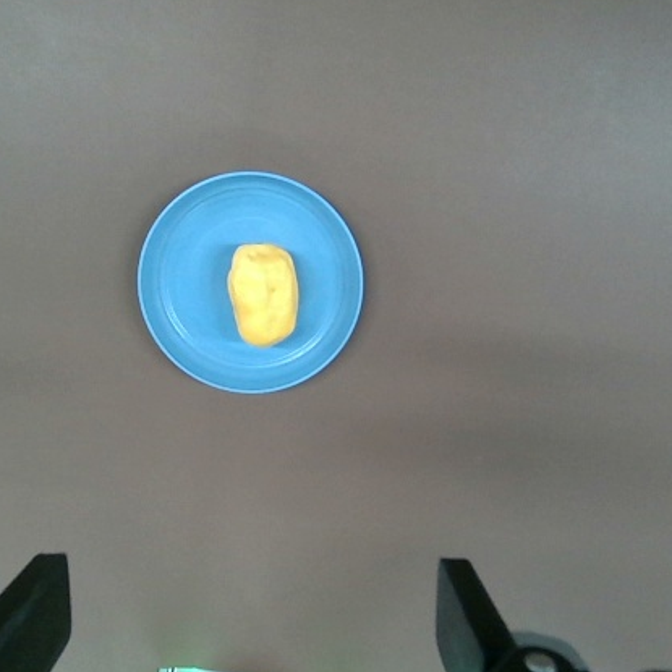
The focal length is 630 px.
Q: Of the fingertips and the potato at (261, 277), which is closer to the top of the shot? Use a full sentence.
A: The potato at (261, 277) is closer to the top edge than the fingertips.
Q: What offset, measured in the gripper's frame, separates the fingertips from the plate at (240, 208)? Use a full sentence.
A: To touch the plate at (240, 208), the robot must shift its gripper 3.9 cm to the left, 13.4 cm up and 41.1 cm forward.
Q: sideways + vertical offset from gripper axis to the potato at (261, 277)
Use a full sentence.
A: The in-plane displacement from the gripper axis to the potato at (261, 277) amounts to 1.9 cm to the left and 7.3 cm up.
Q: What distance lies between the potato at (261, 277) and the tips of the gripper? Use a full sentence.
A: The distance separating the potato at (261, 277) from the fingertips is 38.6 cm.
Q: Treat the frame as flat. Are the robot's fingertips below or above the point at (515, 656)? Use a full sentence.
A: The robot's fingertips appear above the point at (515, 656) in the frame.
